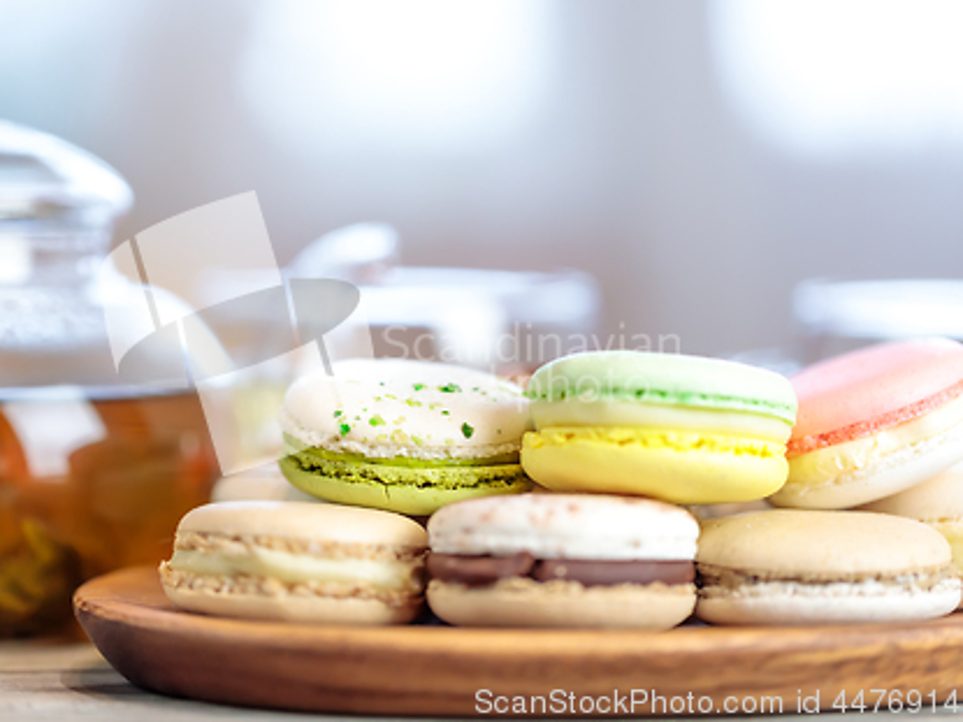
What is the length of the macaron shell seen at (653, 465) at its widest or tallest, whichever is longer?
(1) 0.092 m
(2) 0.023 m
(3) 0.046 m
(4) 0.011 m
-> (3) 0.046 m
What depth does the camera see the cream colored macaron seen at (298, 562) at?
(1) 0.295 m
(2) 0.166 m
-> (1) 0.295 m
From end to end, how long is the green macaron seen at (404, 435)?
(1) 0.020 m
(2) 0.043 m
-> (2) 0.043 m
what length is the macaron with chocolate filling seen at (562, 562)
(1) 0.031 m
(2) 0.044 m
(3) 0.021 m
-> (2) 0.044 m
